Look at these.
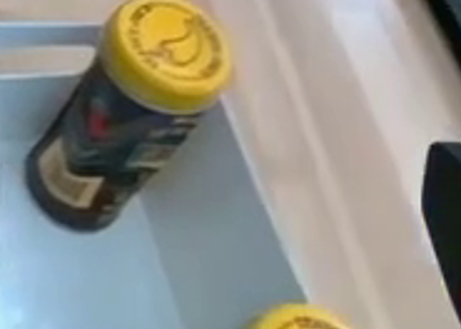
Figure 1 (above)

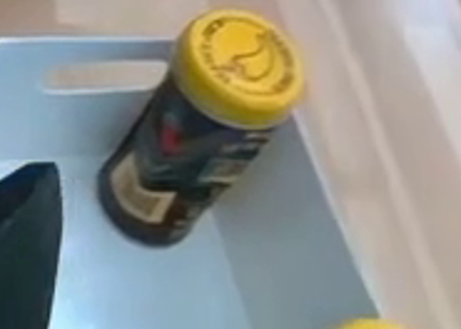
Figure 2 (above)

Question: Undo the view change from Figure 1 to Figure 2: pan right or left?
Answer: Right

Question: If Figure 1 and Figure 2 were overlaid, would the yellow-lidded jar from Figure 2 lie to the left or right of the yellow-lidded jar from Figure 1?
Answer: Right

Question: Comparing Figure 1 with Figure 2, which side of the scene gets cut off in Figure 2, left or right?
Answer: Right

